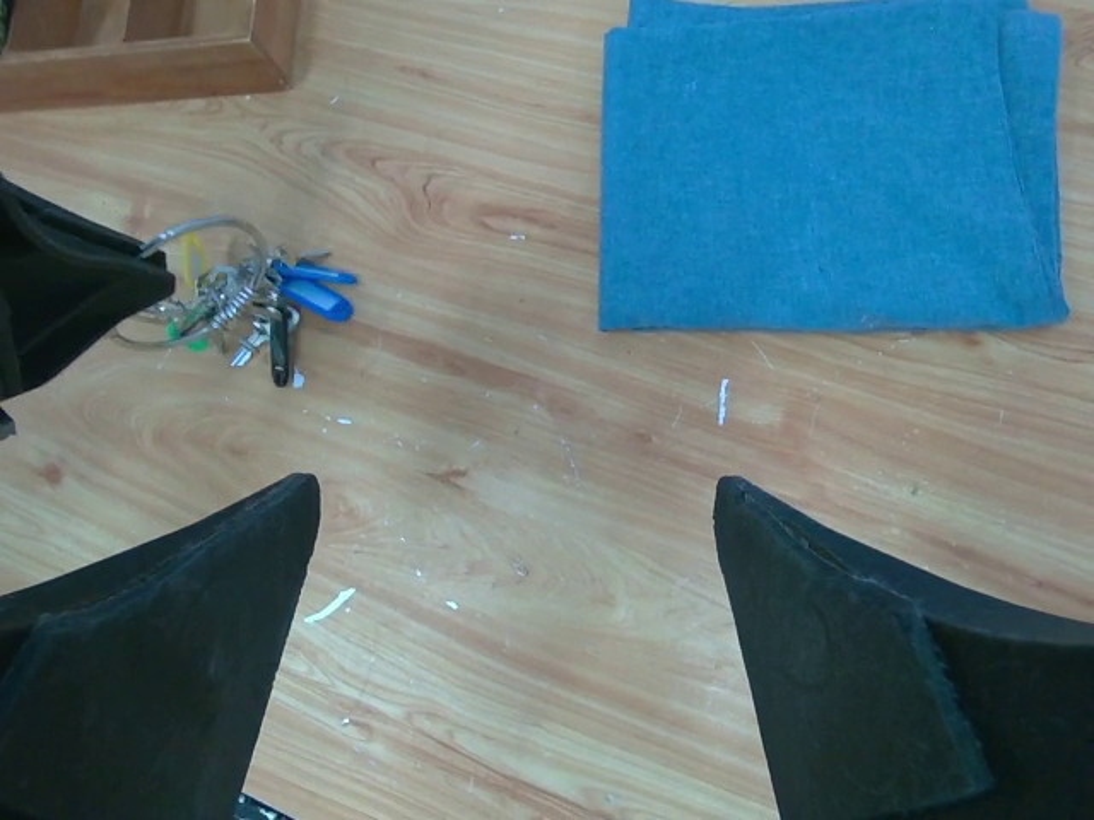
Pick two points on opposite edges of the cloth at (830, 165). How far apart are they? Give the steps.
Physical size ≈ 23.7 cm
Edges: (602, 165), (1057, 165)
Size in pixels = 1057 − 602 = 455 px
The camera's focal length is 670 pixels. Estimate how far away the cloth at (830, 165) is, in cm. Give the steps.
Distance from the camera = focal length × physical size ÷ size in pixels = 670 × 23.7 ÷ 455 = 34.9 cm
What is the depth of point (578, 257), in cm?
39.6
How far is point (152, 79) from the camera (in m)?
0.441
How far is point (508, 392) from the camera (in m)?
0.386
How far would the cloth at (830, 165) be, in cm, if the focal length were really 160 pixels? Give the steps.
Distance from the camera = focal length × physical size ÷ size in pixels = 160 × 23.7 ÷ 455 = 8.3 cm
